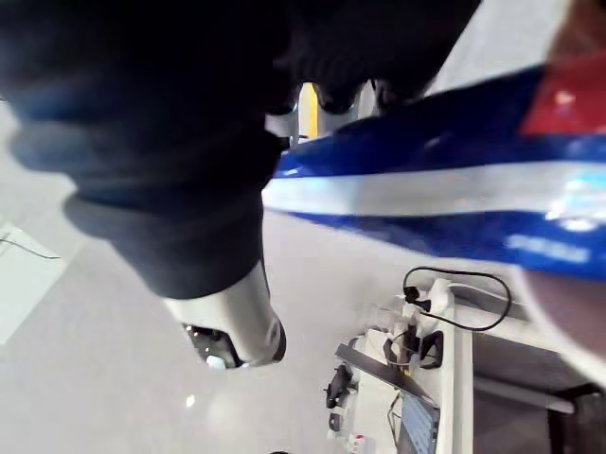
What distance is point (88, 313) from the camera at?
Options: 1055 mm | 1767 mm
1055 mm
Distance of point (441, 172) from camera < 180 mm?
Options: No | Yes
Yes
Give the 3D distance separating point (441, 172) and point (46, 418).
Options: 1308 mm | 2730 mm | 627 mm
1308 mm
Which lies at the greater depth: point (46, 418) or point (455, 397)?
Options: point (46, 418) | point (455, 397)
point (46, 418)
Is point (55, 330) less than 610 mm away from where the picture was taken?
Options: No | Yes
No
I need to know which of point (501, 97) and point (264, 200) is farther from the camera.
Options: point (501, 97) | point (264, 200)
point (264, 200)
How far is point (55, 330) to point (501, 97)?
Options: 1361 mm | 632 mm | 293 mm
1361 mm
